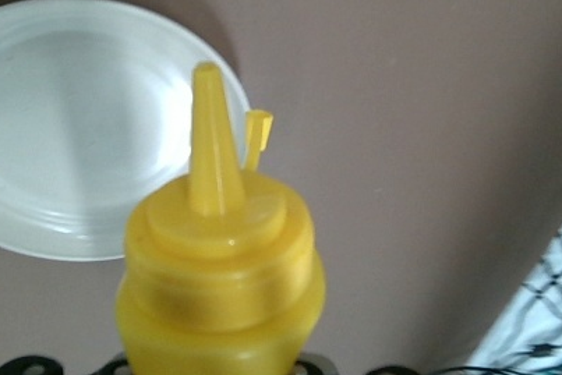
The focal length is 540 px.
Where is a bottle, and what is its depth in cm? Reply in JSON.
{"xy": [221, 273], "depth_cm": 9.6}
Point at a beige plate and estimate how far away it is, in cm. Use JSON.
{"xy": [7, 135], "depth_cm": 33.1}
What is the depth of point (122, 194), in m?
0.379
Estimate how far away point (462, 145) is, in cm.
42.3
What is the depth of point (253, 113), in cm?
35.0
